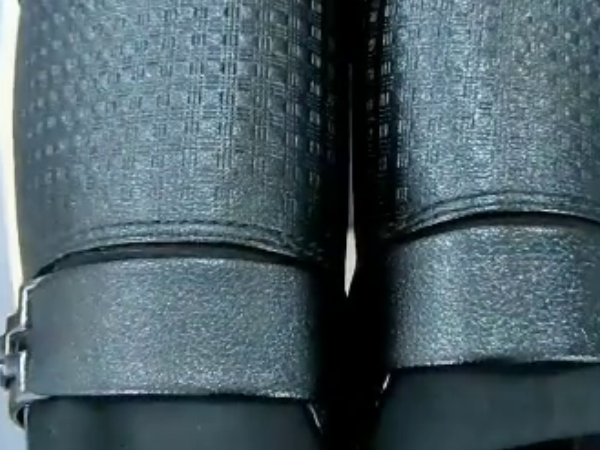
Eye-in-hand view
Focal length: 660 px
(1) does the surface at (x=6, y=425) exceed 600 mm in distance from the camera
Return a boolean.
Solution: true
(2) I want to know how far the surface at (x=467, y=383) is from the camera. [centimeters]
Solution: Somewhere near 10.0 cm.
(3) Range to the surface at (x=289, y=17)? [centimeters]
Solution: I'd estimate 11.4 cm.
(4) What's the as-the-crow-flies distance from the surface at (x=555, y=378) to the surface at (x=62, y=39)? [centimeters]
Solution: About 10.3 cm.
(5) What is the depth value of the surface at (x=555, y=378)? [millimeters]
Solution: 98 mm from the camera.
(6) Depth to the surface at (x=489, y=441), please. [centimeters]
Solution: Close to 9.7 cm.
